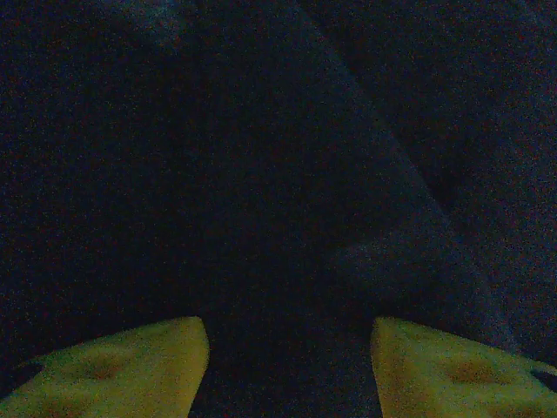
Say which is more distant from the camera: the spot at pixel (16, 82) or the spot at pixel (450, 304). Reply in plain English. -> Between the spot at pixel (450, 304) and the spot at pixel (16, 82), the one that lies farther from the camera is the spot at pixel (450, 304).
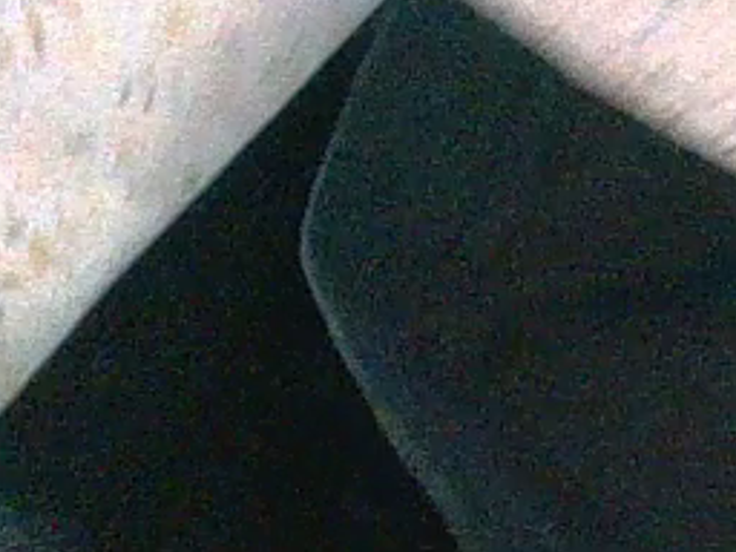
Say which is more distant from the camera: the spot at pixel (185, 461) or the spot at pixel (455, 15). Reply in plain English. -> Between the spot at pixel (455, 15) and the spot at pixel (185, 461), the one that lies farther from the camera is the spot at pixel (455, 15).
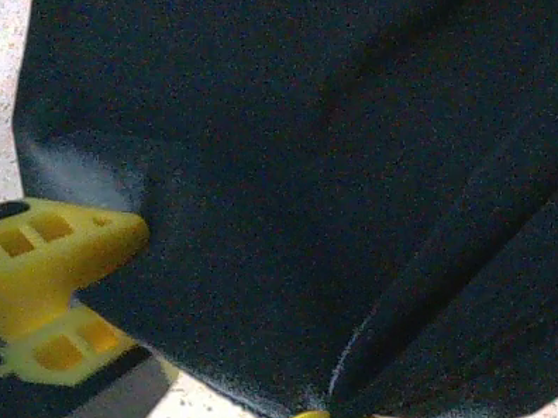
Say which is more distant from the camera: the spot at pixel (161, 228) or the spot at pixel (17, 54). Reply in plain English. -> Between the spot at pixel (17, 54) and the spot at pixel (161, 228), the one that lies farther from the camera is the spot at pixel (17, 54).
